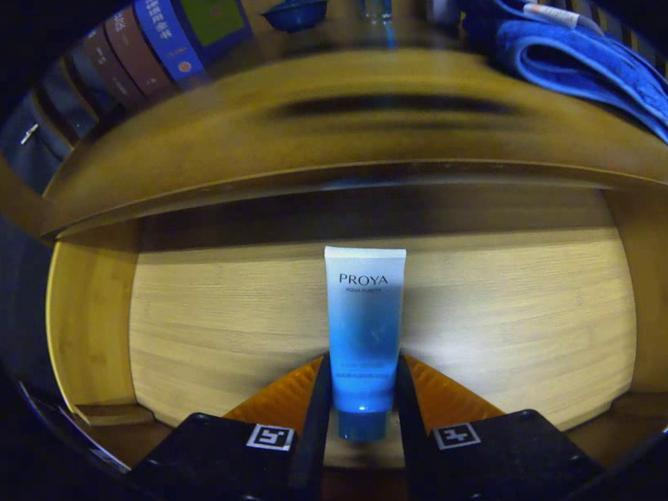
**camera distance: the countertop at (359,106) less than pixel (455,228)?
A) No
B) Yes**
B)

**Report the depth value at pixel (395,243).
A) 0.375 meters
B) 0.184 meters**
B)

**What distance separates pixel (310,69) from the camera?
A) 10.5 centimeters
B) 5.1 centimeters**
A)

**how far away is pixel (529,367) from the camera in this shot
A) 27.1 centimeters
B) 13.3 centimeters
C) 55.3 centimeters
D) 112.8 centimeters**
B)

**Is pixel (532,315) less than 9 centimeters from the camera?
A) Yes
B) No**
B)

